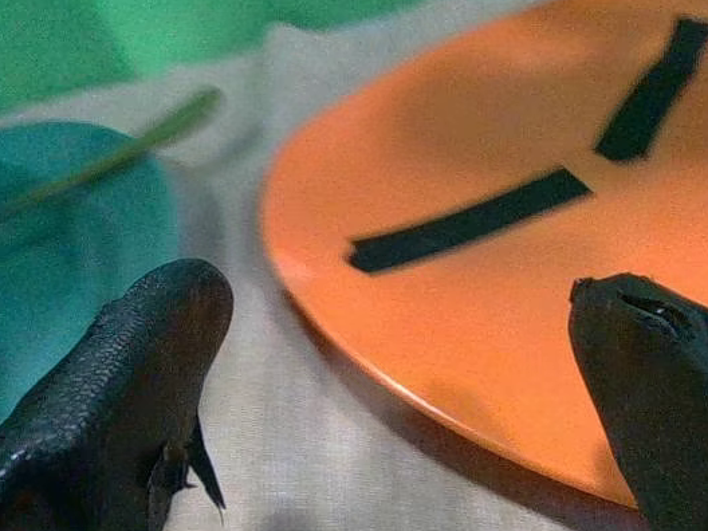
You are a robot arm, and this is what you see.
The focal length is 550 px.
- camera depth of the spot at pixel (524,478): 12.0 cm
- farther one between the spot at pixel (653,361) and the spot at pixel (519,82): The spot at pixel (519,82)
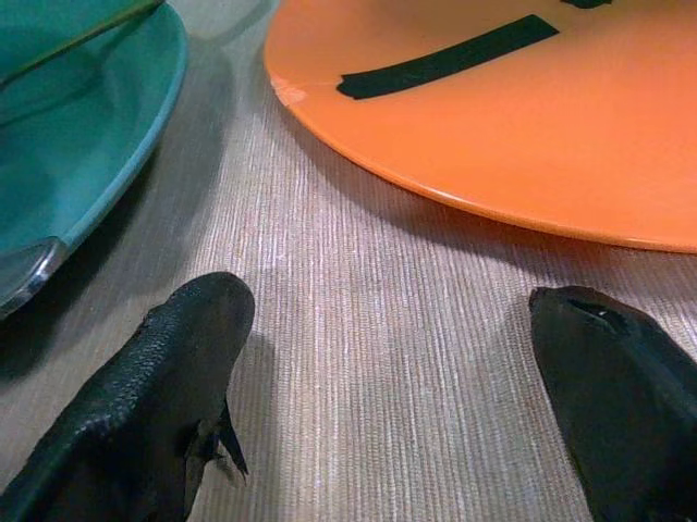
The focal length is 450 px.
- camera depth of the spot at pixel (52,376): 11.5 cm
- farther one between the spot at pixel (229,136) and the spot at pixel (615,303): The spot at pixel (229,136)
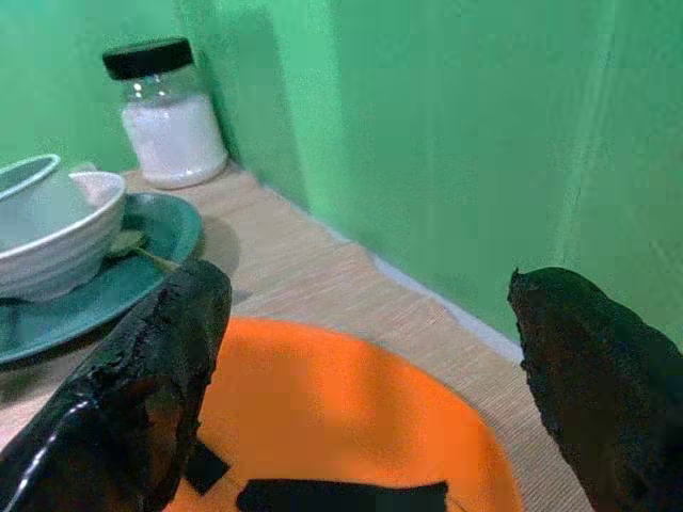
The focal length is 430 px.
- camera depth of the spot at pixel (9,42): 45.6 cm
- farther one between the spot at pixel (305,321) and the spot at pixel (599,159): The spot at pixel (305,321)
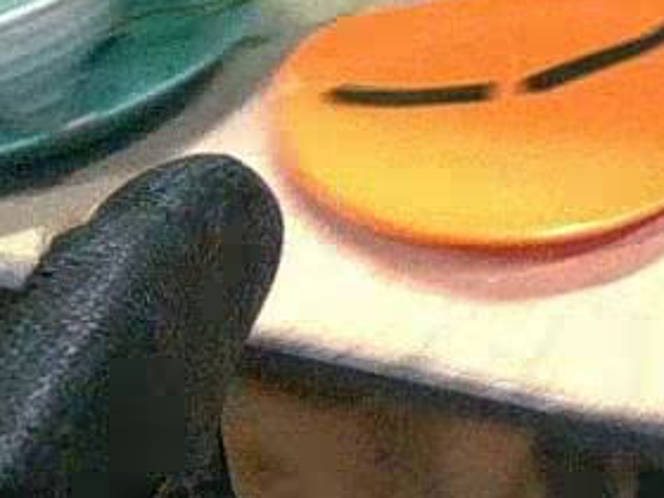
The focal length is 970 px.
- camera depth of the spot at pixel (449,119): 40.5 cm
- farther one between the spot at pixel (399,58) and the spot at pixel (461,179): The spot at pixel (399,58)
